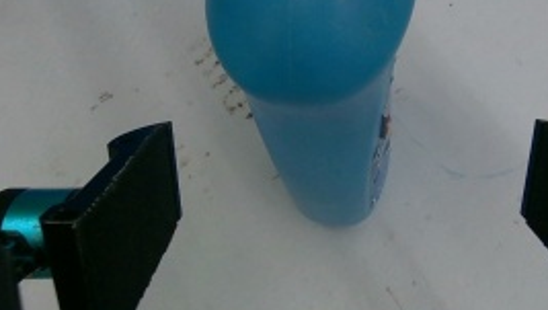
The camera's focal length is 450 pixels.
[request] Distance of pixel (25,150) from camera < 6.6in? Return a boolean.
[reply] False
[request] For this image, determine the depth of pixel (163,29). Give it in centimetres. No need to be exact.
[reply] 31cm.
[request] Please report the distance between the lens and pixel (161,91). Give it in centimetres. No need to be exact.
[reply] 29cm.
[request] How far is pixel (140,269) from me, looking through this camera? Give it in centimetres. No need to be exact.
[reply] 8cm.
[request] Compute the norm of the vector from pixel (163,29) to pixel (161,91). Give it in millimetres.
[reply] 48mm.
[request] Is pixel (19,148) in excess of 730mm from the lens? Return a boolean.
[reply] False
